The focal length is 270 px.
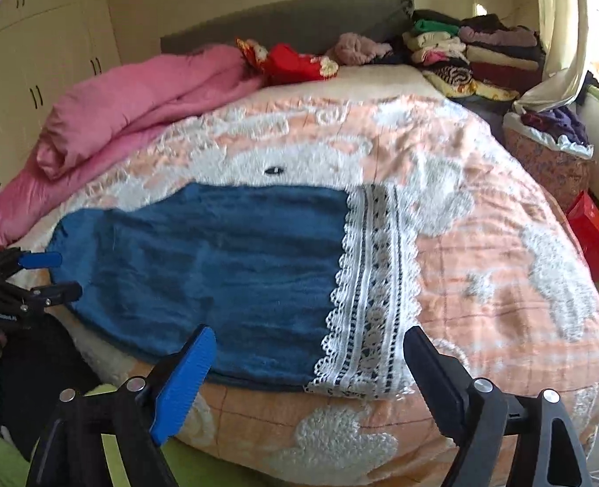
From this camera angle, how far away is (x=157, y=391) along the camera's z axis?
0.218 feet

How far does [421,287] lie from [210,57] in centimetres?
115.9

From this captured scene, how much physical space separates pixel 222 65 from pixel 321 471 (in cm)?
129.8

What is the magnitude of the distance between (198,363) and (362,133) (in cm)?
47.7

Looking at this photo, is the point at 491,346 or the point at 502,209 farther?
the point at 502,209

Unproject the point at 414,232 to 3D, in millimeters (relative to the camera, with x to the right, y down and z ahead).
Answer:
(116, -12, 255)

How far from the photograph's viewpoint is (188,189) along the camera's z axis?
34.8 centimetres

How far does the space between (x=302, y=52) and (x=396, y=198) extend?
6.531 feet

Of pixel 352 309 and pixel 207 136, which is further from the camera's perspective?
pixel 207 136

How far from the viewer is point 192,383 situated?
0.276ft

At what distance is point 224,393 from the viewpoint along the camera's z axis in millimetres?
185

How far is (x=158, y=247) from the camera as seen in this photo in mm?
288

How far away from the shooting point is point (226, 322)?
0.210 m

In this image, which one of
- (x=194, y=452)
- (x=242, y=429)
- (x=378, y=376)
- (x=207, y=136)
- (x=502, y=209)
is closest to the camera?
(x=378, y=376)

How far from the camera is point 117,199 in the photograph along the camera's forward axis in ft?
1.452

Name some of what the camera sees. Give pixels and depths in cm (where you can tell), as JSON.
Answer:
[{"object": "peach bedspread", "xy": [510, 255], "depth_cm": 21.1}, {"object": "lace hem", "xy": [369, 294]}, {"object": "pink quilt", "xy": [136, 97], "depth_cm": 59.1}]

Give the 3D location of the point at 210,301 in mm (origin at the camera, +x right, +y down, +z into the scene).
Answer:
(-79, 50, 228)

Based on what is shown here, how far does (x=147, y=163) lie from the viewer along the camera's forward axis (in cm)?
51.7
